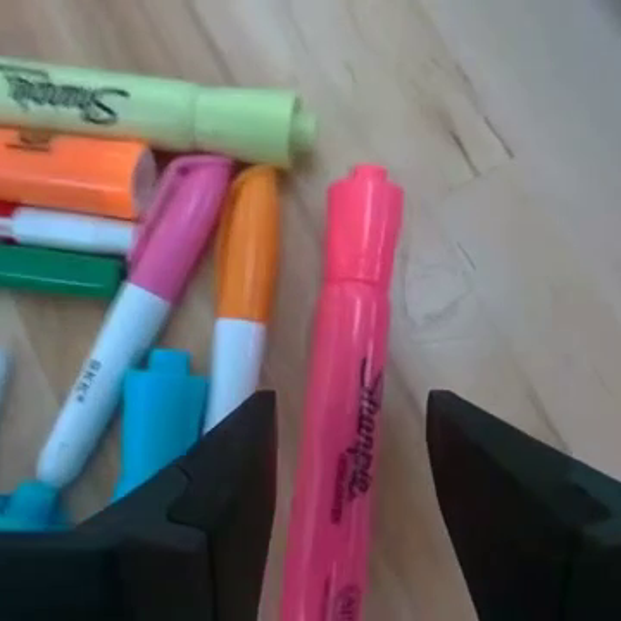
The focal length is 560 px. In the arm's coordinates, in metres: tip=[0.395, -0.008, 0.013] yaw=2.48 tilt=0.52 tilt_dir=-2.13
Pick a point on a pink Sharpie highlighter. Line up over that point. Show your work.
Pink Sharpie highlighter: at (333, 502)
Going straight down, the gripper lands at: (351, 409)
Offset right in the picture ~ -0.004 m
Offset up in the picture ~ -0.019 m
Picture right, in the arm's axes = (cos(yaw), sin(yaw)) = (cos(2.48), sin(2.48)) = (-0.789, 0.614)
Picture up, in the arm's axes = (-sin(yaw), cos(yaw)) = (-0.614, -0.789)
Move = offset right * picture right + offset up * picture up = -0.004 * (-0.789, 0.614) + (-0.019) * (-0.614, -0.789) = (0.015, 0.013) m
New position = tip + move = (0.395, -0.008) + (0.015, 0.013) = (0.410, 0.005) m
Distance to move = sqrt(0.015**2 + 0.013**2) = 0.01985 m
Lined up before the move (within 0.02 m)? 0.01985 < 0.02, so yes
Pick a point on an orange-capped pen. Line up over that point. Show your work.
Orange-capped pen: at (249, 238)
Going straight down, the gripper lands at: (351, 409)
Offset right in the picture ~ -0.024 m
Offset up in the picture ~ 0.039 m
Picture right, in the arm's axes = (cos(yaw), sin(yaw)) = (cos(2.48), sin(2.48)) = (-0.789, 0.614)
Picture up, in the arm's axes = (-sin(yaw), cos(yaw)) = (-0.614, -0.789)
Move = offset right * picture right + offset up * picture up = -0.024 * (-0.789, 0.614) + 0.039 * (-0.614, -0.789) = (-0.005, -0.046) m
New position = tip + move = (0.395, -0.008) + (-0.005, -0.046) = (0.390, -0.054) m
Distance to move = sqrt((-0.005)**2 + (-0.046)**2) = 0.046 m
Lined up before the move (within 0.02 m)? 0.046 >= 0.02, so no
